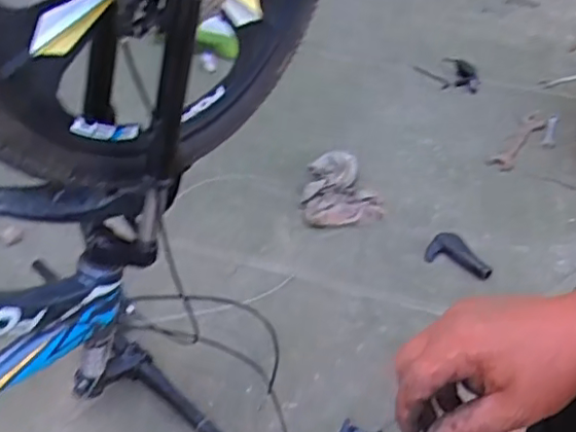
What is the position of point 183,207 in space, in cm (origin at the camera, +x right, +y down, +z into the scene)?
(-20.4, -1.7, 127.7)

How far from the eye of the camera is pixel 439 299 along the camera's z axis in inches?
43.93

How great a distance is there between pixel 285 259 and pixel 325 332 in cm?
18.8

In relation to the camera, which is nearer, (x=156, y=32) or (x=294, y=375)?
(x=156, y=32)

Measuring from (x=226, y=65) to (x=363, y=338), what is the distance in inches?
42.52

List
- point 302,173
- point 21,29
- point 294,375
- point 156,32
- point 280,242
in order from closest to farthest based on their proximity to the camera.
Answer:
point 21,29
point 156,32
point 294,375
point 280,242
point 302,173

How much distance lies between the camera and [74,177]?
0.690 metres

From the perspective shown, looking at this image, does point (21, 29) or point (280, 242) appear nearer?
point (21, 29)

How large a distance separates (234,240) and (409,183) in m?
0.387

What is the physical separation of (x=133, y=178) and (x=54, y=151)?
0.315 feet

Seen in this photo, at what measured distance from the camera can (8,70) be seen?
0.594 meters

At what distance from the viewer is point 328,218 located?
1284mm

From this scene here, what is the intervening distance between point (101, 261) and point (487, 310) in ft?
1.828

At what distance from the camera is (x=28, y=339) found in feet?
2.542

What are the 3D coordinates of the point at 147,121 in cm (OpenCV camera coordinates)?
(-15.9, -10.7, 74.2)

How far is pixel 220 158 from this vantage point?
4.851 ft

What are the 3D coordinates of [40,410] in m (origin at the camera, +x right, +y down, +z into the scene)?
(-0.352, 0.278, 0.941)

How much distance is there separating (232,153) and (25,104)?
2.836 feet

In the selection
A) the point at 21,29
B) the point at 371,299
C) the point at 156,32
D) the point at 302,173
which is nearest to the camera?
the point at 21,29

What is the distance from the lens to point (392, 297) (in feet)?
3.699

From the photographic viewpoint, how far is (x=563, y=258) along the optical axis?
1189 mm

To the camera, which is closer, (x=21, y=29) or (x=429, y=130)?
(x=21, y=29)

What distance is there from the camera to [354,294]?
1146 millimetres
